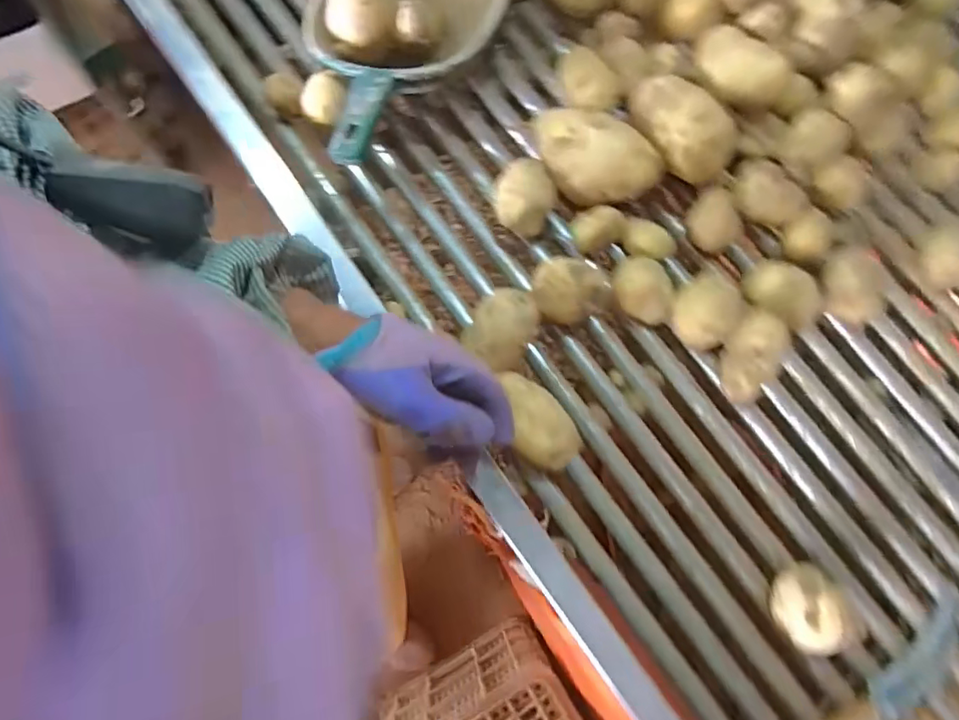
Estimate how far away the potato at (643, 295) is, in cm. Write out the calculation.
Opposite edges: (643, 256), (643, 323)
Actual size ≈ 6.0 cm
Size in the image = 323 - 256 = 67 px
Focal length ≈ 540 px
Distance from the camera = focal length × actual size / size in the image = 540 × 6.0 / 67 = 48.4 cm
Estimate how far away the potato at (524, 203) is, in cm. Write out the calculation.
Opposite edges: (525, 157), (525, 239)
Actual size ≈ 7.4 cm
Size in the image = 239 - 157 = 82 px
Distance from the camera = focal length × actual size / size in the image = 540 × 7.4 / 82 = 48.7 cm
